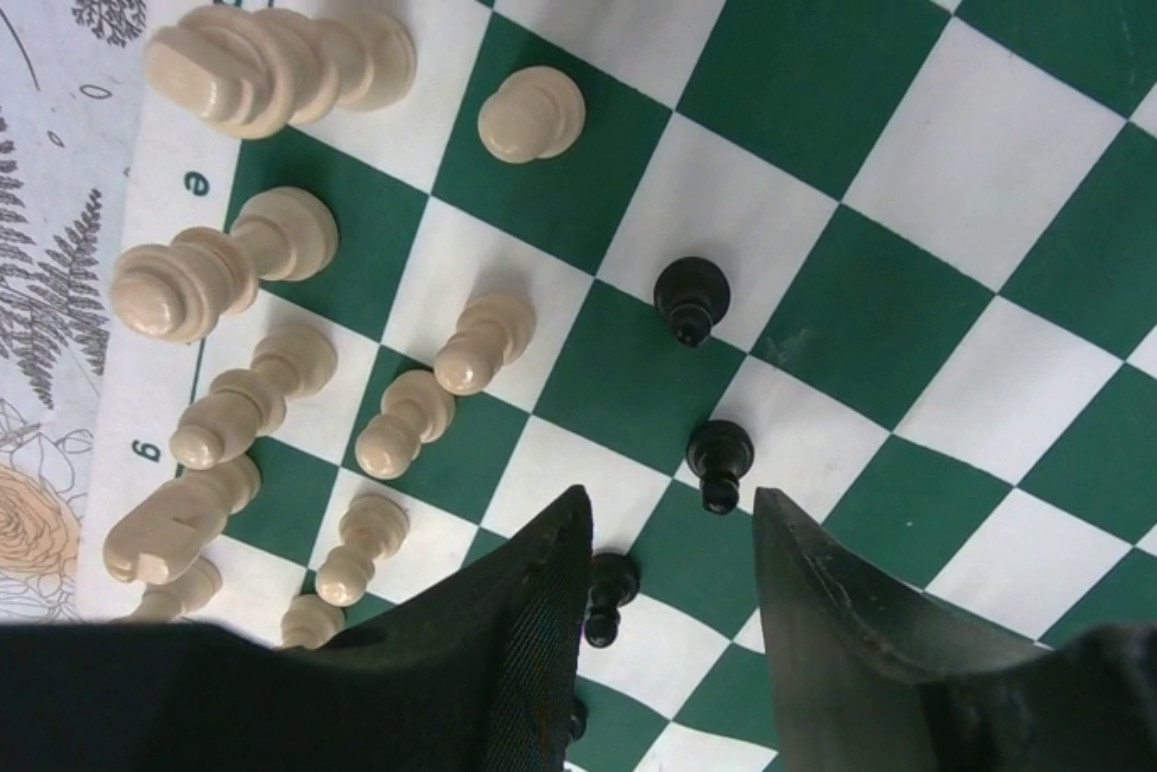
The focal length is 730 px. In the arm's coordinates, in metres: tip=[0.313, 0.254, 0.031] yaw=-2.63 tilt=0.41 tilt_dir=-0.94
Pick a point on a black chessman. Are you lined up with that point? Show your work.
Black chessman: pixel (613, 566)
Where the gripper would land: (679, 449)
Offset right in the picture ≈ -0.017 m
Offset up in the picture ≈ -0.034 m
Picture right, in the arm's axes = (cos(yaw), sin(yaw)) = (cos(-2.63), sin(-2.63)) = (-0.872, -0.490)
Picture up, in the arm's axes = (-sin(yaw), cos(yaw)) = (0.490, -0.872)
Move = offset right * picture right + offset up * picture up = -0.017 * (-0.872, -0.490) + (-0.034) * (0.490, -0.872) = (-0.002, 0.038) m
Goal = tip + move = (0.313, 0.254) + (-0.002, 0.038) = (0.311, 0.292) m
Length of the move = sqrt((-0.002)^2 + 0.038^2) = 0.038 m
Lined up (within 0.02 m)? 0.038 >= 0.02, so no
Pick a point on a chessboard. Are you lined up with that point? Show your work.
Chessboard: pixel (1026, 203)
Where the gripper would land: (679, 449)
Offset right in the picture ≈ 0.067 m
Offset up in the picture ≈ 0.056 m
Picture right, in the arm's axes = (cos(yaw), sin(yaw)) = (cos(-2.63), sin(-2.63)) = (-0.872, -0.490)
Picture up, in the arm's axes = (-sin(yaw), cos(yaw)) = (0.490, -0.872)
Move = offset right * picture right + offset up * picture up = 0.067 * (-0.872, -0.490) + 0.056 * (0.490, -0.872) = (-0.031, -0.082) m
Goal = tip + move = (0.313, 0.254) + (-0.031, -0.082) = (0.282, 0.172) m
Length of the move = sqrt((-0.031)^2 + (-0.082)^2) = 0.088 m
Lined up (within 0.02 m)? 0.088 >= 0.02, so no
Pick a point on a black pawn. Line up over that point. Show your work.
Black pawn: pixel (693, 288)
Where the gripper would land: (679, 449)
Offset right in the picture ≈ 0.003 m
Offset up in the picture ≈ 0.041 m
Picture right, in the arm's axes = (cos(yaw), sin(yaw)) = (cos(-2.63), sin(-2.63)) = (-0.872, -0.490)
Picture up, in the arm's axes = (-sin(yaw), cos(yaw)) = (0.490, -0.872)
Move = offset right * picture right + offset up * picture up = 0.003 * (-0.872, -0.490) + 0.041 * (0.490, -0.872) = (0.017, -0.037) m
Goal = tip + move = (0.313, 0.254) + (0.017, -0.037) = (0.330, 0.217) m
Length of the move = sqrt(0.017^2 + (-0.037)^2) = 0.041 m
Lined up before the move (within 0.02 m)? 0.041 >= 0.02, so no
